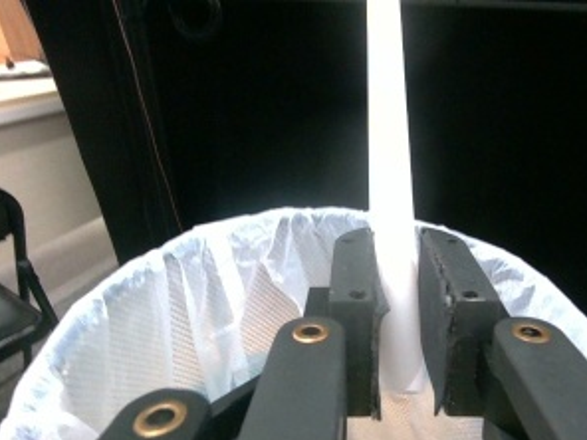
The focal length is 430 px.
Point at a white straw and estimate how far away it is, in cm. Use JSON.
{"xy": [391, 189], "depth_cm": 11.2}
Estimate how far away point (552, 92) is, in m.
0.97
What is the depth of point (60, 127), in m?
1.50
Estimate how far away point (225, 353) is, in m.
0.28
